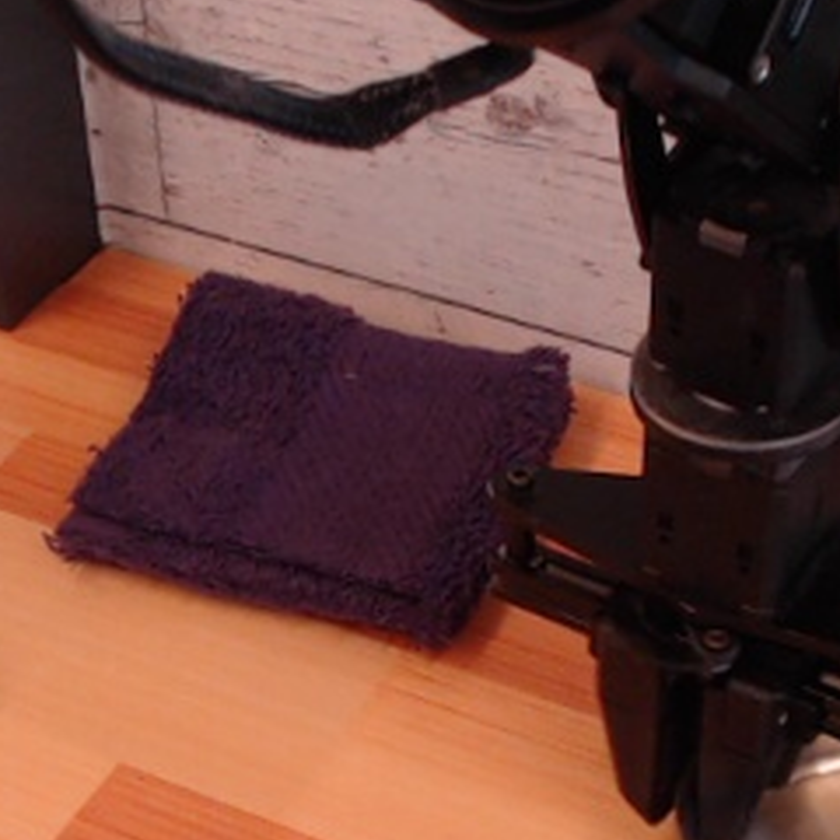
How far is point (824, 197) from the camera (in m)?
0.34
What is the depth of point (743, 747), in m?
0.41
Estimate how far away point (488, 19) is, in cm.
25.7
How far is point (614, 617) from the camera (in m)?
0.41
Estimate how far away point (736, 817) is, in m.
0.42
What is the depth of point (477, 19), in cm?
25.8
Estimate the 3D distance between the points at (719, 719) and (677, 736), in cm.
2.9
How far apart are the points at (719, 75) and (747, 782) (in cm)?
16.2
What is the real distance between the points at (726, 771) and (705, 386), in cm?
8.8
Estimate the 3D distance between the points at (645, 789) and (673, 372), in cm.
10.4
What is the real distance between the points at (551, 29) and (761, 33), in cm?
4.6
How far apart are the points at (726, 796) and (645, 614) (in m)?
0.04
